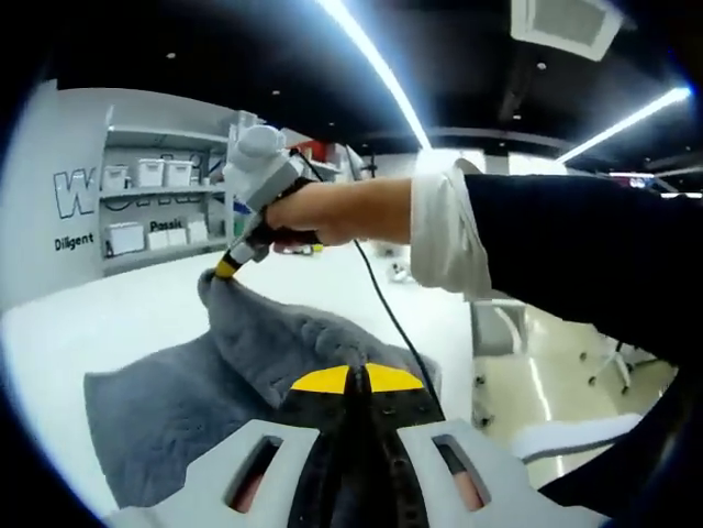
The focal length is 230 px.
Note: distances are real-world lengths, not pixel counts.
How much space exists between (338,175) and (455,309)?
16.100 feet

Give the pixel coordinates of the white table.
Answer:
(99, 319)

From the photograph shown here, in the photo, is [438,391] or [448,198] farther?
[438,391]

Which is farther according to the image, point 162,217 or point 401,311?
point 162,217

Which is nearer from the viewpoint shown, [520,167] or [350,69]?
[350,69]

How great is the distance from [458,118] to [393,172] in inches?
94.28

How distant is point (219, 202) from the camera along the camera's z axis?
2645mm

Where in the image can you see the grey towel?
[187,396]

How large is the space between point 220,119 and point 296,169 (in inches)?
133.13

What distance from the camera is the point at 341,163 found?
15.607 ft

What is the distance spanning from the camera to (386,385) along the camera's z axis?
8.9 centimetres

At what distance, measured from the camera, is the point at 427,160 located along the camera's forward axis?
5352 mm

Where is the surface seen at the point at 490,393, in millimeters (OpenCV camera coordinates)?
(734, 707, 969)

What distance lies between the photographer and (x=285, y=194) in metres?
0.248

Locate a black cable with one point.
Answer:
(397, 325)

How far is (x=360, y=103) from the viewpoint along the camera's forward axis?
10.493 ft

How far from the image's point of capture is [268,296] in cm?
49.3

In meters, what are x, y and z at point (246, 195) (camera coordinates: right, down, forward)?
(-0.120, -0.074, 0.227)

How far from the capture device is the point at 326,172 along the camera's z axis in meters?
4.399

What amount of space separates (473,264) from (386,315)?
0.260 m
